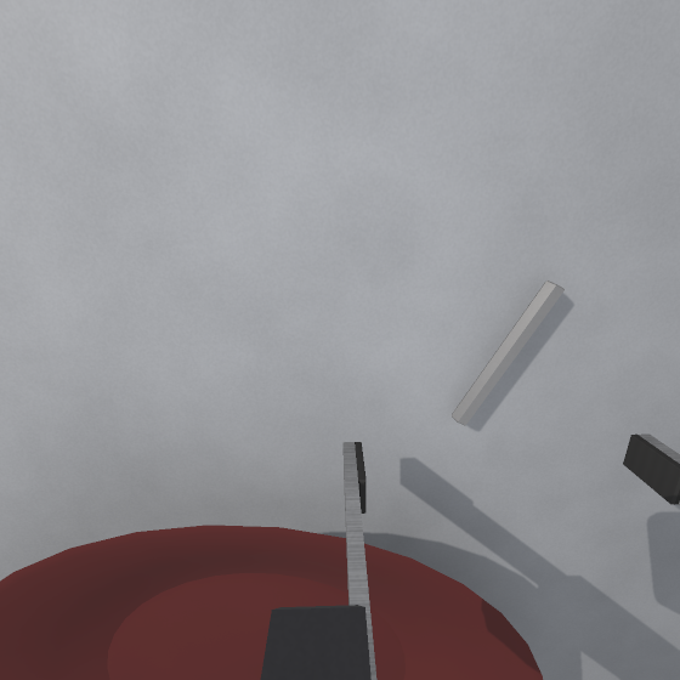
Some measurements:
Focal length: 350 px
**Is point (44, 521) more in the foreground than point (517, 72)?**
Nope.

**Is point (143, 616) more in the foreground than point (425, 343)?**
Nope.

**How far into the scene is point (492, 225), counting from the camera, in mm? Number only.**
90

